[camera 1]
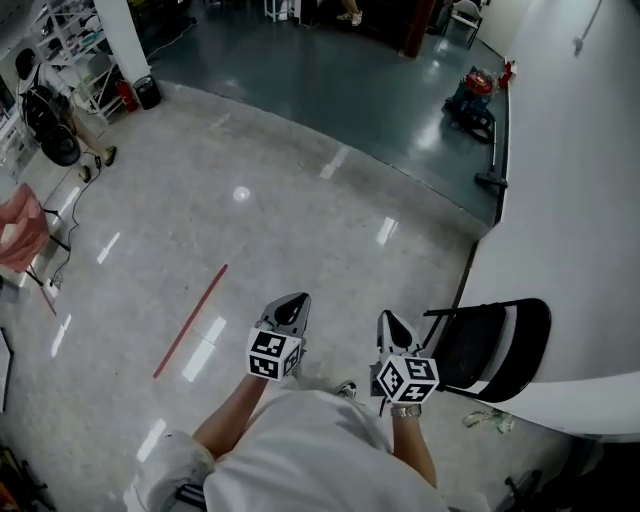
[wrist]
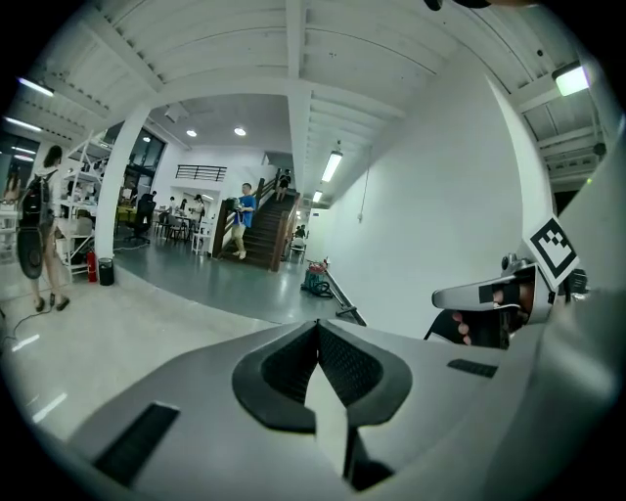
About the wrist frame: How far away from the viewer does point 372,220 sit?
around 1.83 m
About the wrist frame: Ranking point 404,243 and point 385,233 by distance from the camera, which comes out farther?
point 385,233
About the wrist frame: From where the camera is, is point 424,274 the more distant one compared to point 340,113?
no
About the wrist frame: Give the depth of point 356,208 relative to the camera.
around 2.51 m
